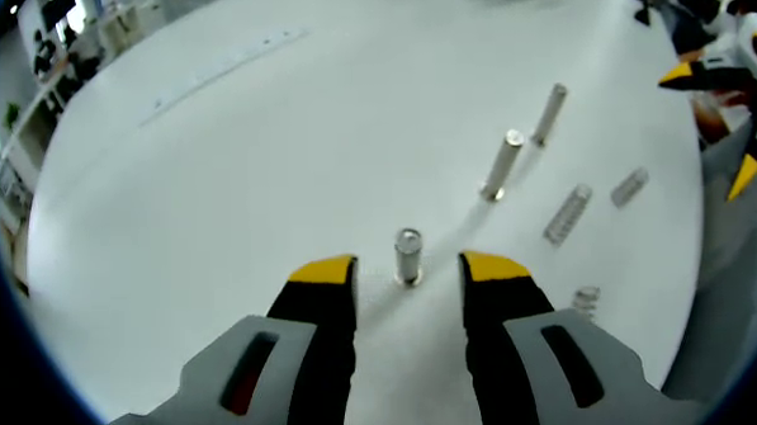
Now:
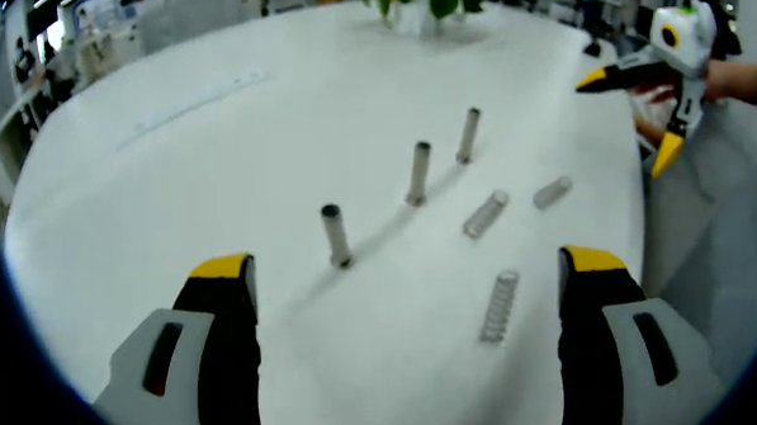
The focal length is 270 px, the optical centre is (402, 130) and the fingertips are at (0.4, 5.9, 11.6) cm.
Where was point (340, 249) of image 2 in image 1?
[409, 266]
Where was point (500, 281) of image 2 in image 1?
[580, 296]
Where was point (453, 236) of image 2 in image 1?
[534, 241]
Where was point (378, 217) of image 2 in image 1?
[451, 216]
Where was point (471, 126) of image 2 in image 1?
[554, 107]
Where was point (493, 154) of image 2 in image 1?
[567, 135]
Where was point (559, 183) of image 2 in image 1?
[635, 176]
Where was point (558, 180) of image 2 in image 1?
[635, 173]
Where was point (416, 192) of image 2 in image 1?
[494, 186]
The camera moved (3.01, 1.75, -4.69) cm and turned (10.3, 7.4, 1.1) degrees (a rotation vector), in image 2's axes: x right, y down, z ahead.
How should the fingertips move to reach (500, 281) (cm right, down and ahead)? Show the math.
Same point in image 1: (580, 296)
Lens distortion: too large to triangulate
Depth by eye ≈ 16.1 cm
Right of the camera ≈ 6.9 cm
Down from the camera ≈ 10.6 cm
From the fingertips = (right, down, depth) − fingertips = (6.9, 10.6, 16.1) − (0.4, 5.9, 11.6) = (6.5, 4.7, 4.5) cm
Between the fingers? no
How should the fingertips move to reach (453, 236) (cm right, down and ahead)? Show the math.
Same point in image 1: (534, 241)
Lens distortion: too large to triangulate
Depth by eye ≈ 19.6 cm
Right of the camera ≈ 4.0 cm
Down from the camera ≈ 8.2 cm
From the fingertips = (right, down, depth) − fingertips = (4.0, 8.2, 19.6) − (0.4, 5.9, 11.6) = (3.6, 2.3, 8.0) cm
Between the fingers? no
